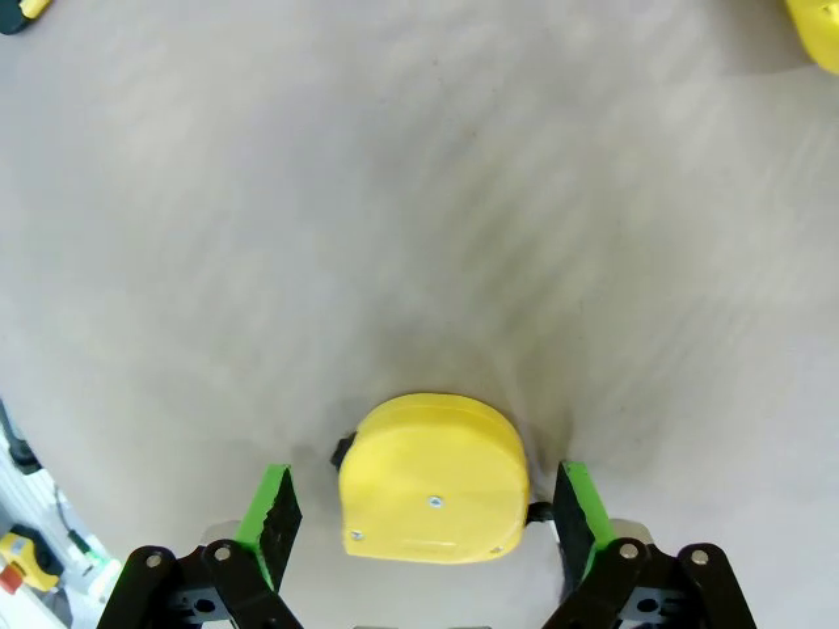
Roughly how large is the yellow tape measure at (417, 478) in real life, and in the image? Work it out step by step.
True size ≈ 5.5 cm
Edges: (338, 478), (528, 478)
Size in pixels = 528 − 338 = 190 px
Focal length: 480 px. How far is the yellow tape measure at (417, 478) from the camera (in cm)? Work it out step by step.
Distance from the camera = focal length × true size / size in pixels = 480 × 5.5 / 190 = 13.9 cm
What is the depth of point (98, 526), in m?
0.199
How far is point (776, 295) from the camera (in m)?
0.120
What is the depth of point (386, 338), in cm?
13.9
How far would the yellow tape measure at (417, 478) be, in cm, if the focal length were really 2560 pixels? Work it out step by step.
Distance from the camera = focal length × true size / size in pixels = 2560 × 5.5 / 190 = 74.1 cm
